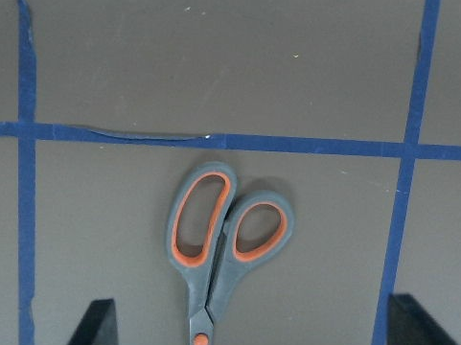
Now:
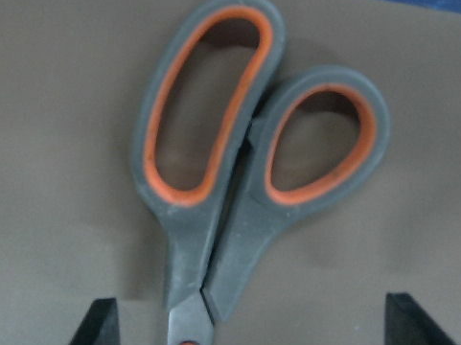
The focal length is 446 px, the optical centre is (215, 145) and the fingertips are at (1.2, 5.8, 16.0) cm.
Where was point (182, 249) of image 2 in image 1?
[193, 288]
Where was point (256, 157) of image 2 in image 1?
[227, 240]
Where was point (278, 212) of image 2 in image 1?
[241, 265]
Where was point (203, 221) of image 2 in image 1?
[203, 274]
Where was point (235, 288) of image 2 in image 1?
[222, 304]
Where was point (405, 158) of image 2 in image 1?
[306, 231]
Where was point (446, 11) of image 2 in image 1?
[321, 154]
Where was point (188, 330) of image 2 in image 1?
[200, 327]
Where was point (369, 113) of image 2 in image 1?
[282, 213]
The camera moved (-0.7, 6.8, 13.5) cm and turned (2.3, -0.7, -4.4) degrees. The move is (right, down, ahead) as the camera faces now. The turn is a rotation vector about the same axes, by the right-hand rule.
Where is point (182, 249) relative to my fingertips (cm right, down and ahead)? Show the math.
Match in image 1: (193, 288)
Lens distortion: small
Without the rotation = (193, 288) rotated by (-2.3, 0.7, 4.4) degrees = (186, 306)
Disparity in y = 306 - 249 = 57 px
Pixels from centre = 306 - 145 = 161 px
Depth = (focal length * move down - pixels from centre * move ahead) / disparity = (446 * 6.8 - 161 * 13.5) / 57 = (3032.8 - 2173.5) / 57 = 859.3 / 57 = 15.1 cm
Right of the camera = (x - centre x) * depth / focal length = (182 - 215) * 15.1 / 446 = -1.1 cm
Down from the camera = (y - centre y) * depth / focal length = (249 - 145) * 15.1 / 446 = 3.5 cm
Offset = (right, down, depth) - fingertips = (-1.1, 3.5, 15.1) - (1.2, 5.8, 16.0) = (-2.3, -2.3, -0.9) cm
Between the fingers? no
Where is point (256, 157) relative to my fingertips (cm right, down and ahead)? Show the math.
Match in image 1: (227, 240)
Lens distortion: small
Without the rotation = (227, 240) rotated by (-2.3, 0.7, 4.4) degrees = (225, 260)
Disparity in y = 260 - 157 = 103 px
Pixels from centre = 260 - 145 = 115 px
Depth = (focal length * move down - pixels from centre * move ahead) / disparity = (446 * 6.8 - 115 * 13.5) / 103 = (3032.8 - 1552.5) / 103 = 1480.3 / 103 = 14.4 cm
Right of the camera = (x - centre x) * depth / focal length = (256 - 215) * 14.4 / 446 = 1.3 cm
Down from the camera = (y - centre y) * depth / focal length = (157 - 145) * 14.4 / 446 = 0.4 cm
Offset = (right, down, depth) - fingertips = (1.3, 0.4, 14.4) - (1.2, 5.8, 16.0) = (0.1, -5.4, -1.6) cm
Between the fingers? no
